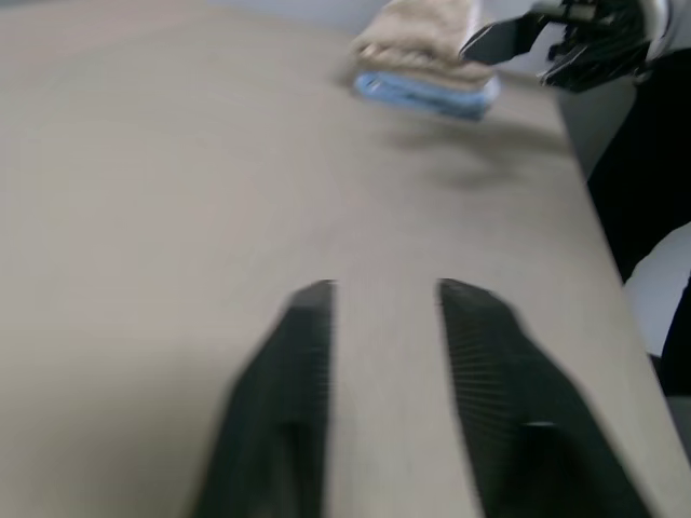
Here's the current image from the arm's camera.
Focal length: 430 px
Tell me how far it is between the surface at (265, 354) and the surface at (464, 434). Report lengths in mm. Roughly 42 millimetres.
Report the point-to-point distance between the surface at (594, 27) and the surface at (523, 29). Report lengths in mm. I'd say 53 millimetres.
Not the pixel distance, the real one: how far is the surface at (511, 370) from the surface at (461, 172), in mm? Somewhere around 330 millimetres.
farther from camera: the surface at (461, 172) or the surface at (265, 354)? The surface at (461, 172), I'd say.
